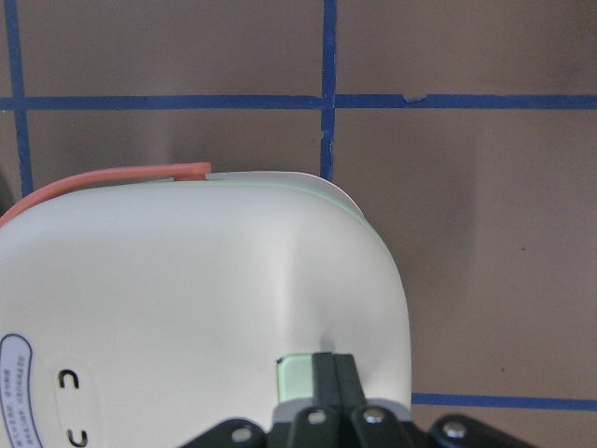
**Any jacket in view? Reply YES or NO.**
NO

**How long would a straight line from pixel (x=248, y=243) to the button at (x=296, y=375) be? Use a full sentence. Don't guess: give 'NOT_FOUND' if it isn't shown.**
Pixel (x=248, y=243) and the button at (x=296, y=375) sit about 2.0 inches from each other.

